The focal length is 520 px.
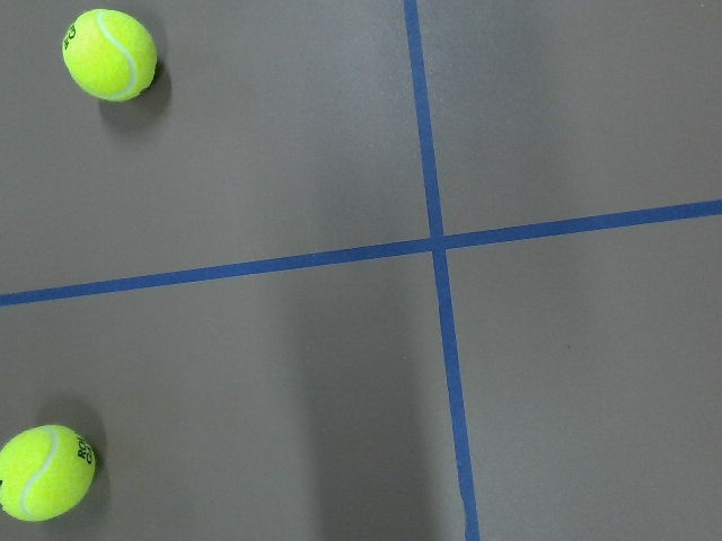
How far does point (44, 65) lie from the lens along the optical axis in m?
0.464

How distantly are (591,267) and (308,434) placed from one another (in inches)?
9.46

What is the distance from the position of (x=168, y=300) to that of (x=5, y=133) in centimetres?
22.5

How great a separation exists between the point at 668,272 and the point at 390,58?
255mm

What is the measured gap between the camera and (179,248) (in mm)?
426

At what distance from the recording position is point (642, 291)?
359 millimetres

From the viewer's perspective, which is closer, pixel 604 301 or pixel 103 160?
pixel 604 301

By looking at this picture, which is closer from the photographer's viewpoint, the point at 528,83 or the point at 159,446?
the point at 528,83

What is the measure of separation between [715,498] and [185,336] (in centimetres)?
39.6

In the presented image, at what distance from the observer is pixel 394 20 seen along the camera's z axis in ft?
1.332

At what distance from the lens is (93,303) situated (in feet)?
1.436

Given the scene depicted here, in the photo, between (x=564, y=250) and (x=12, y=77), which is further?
(x=12, y=77)

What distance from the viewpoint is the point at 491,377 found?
37.3 cm

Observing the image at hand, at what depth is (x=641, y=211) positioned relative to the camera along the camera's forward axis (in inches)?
14.27

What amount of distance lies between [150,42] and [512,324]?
35.2 cm

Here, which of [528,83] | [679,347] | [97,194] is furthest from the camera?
[97,194]

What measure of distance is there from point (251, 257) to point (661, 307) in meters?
0.301

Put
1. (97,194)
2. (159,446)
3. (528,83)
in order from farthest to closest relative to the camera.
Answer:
(97,194), (159,446), (528,83)

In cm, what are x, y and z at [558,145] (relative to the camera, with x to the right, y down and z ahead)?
(14.3, -8.9, 37.6)

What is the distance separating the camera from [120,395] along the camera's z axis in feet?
1.399

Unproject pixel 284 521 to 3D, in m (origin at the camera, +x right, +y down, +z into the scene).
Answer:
(-0.058, 0.191, 0.393)

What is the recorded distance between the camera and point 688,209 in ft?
1.171

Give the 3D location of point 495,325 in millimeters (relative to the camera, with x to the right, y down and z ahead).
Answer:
(97, 41, 375)
